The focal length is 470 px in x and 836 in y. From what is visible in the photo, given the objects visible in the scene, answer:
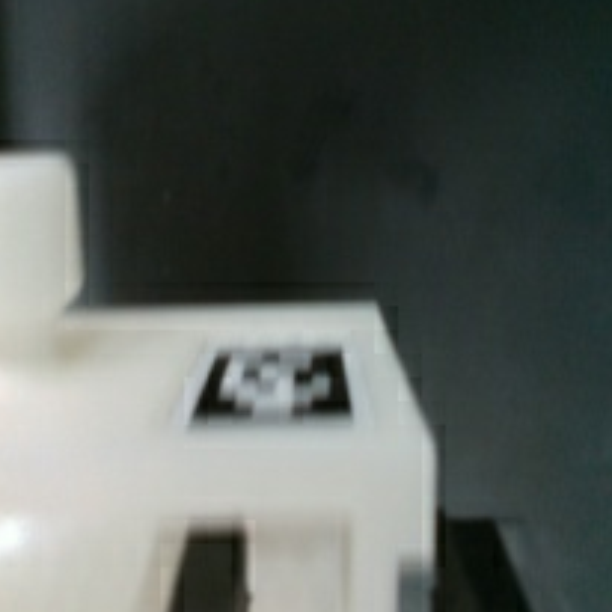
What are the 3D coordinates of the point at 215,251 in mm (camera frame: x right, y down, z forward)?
(-27, -9, 138)

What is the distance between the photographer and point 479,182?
5.34 inches

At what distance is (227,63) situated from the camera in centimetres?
13.2

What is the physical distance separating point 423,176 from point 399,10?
0.088ft

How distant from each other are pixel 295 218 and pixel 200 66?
3.6cm

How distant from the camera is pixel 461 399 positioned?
144mm

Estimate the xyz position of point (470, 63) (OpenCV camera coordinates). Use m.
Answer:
(0.046, -0.038, 0.131)

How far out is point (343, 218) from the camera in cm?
13.7

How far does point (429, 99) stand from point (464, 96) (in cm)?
1.0

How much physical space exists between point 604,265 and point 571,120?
27 millimetres

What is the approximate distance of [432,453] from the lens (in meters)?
0.143

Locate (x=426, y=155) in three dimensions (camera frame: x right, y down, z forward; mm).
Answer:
(35, -24, 135)

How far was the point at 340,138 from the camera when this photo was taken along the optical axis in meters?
0.134

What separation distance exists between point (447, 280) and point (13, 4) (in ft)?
0.428

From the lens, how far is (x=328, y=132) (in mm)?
134

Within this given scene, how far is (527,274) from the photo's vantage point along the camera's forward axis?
0.139m

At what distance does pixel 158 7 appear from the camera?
0.130 meters
